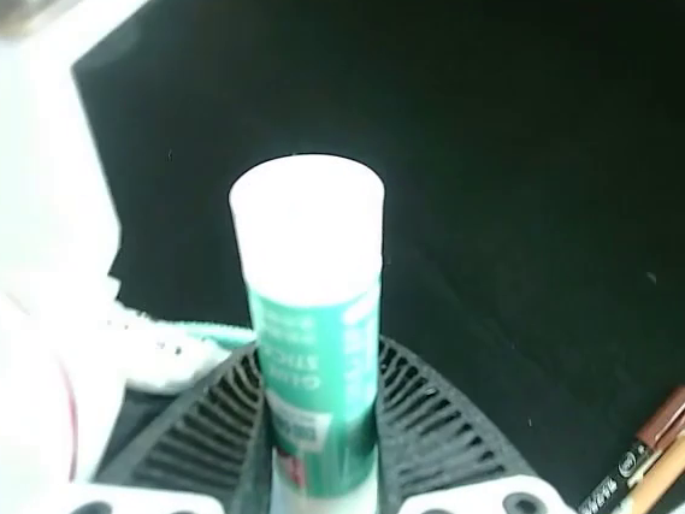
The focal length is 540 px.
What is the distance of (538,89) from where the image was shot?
399mm

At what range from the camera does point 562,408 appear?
30.5 centimetres

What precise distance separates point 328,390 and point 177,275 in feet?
1.040

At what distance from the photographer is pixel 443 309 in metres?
0.342

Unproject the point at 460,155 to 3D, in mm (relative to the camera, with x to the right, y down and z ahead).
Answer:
(85, -73, 386)

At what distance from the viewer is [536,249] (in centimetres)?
34.6

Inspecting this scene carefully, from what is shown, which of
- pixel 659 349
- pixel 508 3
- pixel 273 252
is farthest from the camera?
pixel 508 3

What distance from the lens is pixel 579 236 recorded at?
344 millimetres

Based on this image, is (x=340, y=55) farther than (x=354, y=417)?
Yes

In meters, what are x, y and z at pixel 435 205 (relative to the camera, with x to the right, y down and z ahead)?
(0.064, -0.036, 0.373)

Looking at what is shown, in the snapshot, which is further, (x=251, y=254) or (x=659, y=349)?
(x=659, y=349)

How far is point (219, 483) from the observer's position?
0.284 ft

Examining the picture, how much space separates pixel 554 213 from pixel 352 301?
29.9cm

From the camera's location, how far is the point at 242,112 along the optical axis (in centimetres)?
42.9

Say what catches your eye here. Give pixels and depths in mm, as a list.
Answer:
- white cap [309, 277]: 88 mm

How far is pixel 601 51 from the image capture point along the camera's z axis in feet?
1.323

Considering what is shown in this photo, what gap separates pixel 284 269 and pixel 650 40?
42.7 cm

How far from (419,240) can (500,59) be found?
0.547 feet
